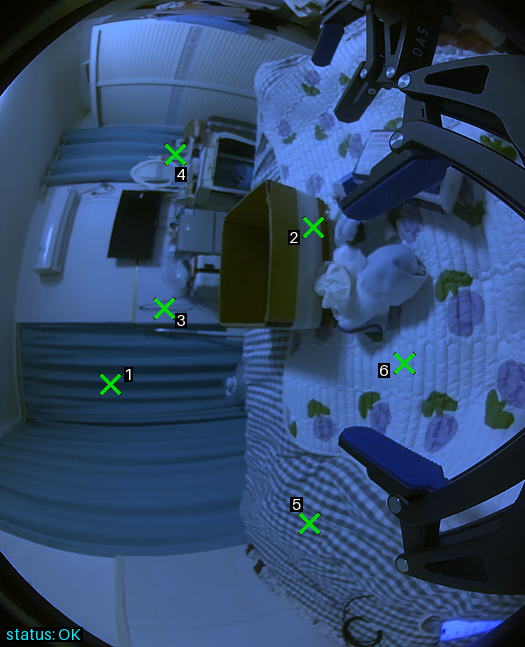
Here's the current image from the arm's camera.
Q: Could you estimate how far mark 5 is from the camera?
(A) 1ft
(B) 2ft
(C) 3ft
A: (A) 1ft
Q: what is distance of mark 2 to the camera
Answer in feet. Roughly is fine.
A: 1ft
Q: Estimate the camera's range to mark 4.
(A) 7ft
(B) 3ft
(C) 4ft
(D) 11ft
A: (A) 7ft
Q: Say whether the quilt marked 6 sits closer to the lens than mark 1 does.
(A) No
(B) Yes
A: (B) Yes
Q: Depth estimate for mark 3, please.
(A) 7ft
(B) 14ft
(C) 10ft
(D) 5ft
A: (A) 7ft
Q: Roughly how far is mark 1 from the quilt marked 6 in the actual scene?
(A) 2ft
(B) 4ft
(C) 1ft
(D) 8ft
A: (D) 8ft
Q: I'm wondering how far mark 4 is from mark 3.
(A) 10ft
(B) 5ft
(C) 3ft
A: (B) 5ft
